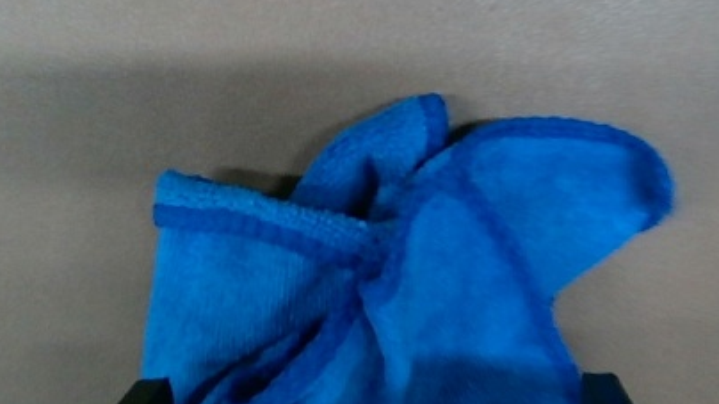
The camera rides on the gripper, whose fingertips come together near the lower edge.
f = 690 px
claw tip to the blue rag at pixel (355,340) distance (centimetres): 2.3
